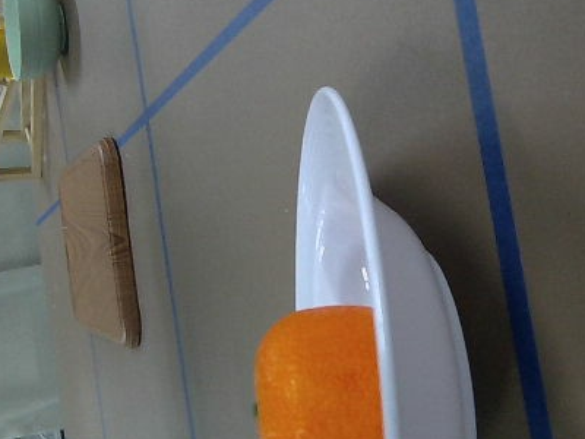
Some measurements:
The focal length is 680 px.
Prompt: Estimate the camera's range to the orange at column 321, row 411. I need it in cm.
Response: 19.7 cm

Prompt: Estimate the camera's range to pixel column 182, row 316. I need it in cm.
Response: 56.4 cm

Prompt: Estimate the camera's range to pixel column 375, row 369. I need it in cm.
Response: 19.7 cm

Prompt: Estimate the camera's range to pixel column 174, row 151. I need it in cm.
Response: 53.2 cm

